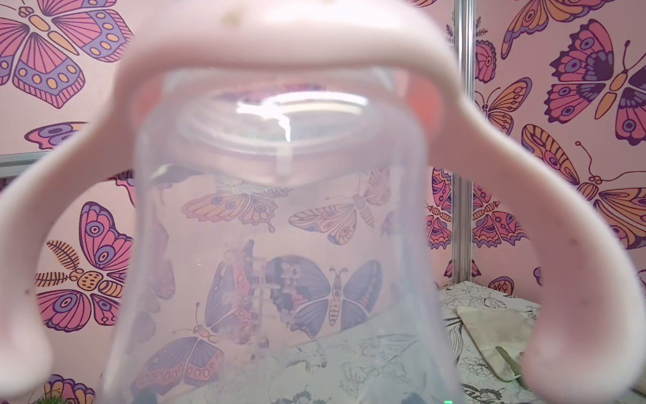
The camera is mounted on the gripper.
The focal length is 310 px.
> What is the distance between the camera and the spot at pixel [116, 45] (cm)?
About 48.4 cm from the camera.
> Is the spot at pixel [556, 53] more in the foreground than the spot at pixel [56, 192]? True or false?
False
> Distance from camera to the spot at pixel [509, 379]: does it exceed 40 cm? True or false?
True
